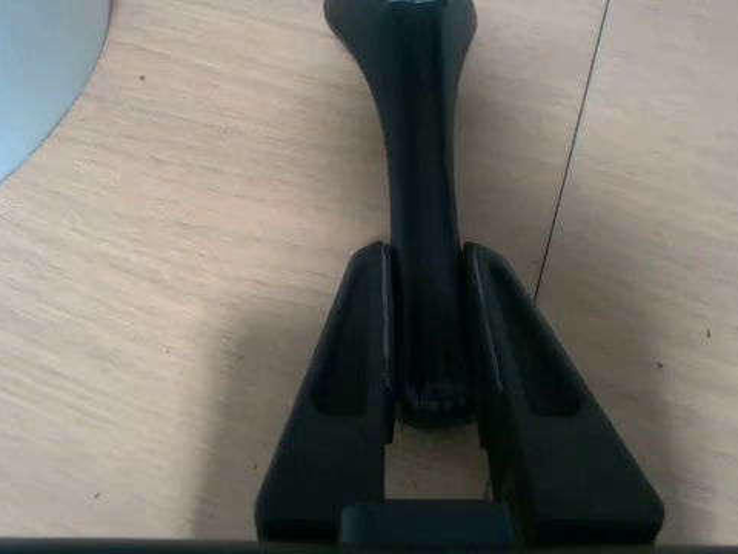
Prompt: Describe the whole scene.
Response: A black two-fingered gripper reaches in from the bottom of the view, with a shiny black handle-like object between its fingers. Beneath it is a pale wood-grain surface with a thin dark line and a few small dark specks. Part of a pale blue, curved-edged object shows in the top left corner.

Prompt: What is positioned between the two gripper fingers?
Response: A glossy black object with a long, handle-like shape is between the two fingers.

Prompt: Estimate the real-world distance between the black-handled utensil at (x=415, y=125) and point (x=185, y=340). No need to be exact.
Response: The estimated distance from point (x=185, y=340) to the black-handled utensil at (x=415, y=125) is 0.09 meters.

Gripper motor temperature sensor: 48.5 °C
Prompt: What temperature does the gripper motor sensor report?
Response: 48.5 °C

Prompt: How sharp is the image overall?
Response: The image is somewhat soft and grainy, with little fine detail in the darkest areas.

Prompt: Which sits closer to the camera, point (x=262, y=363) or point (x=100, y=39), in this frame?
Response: From the camera's viewpoint, the closer of point (x=262, y=363) and point (x=100, y=39) is point (x=262, y=363).

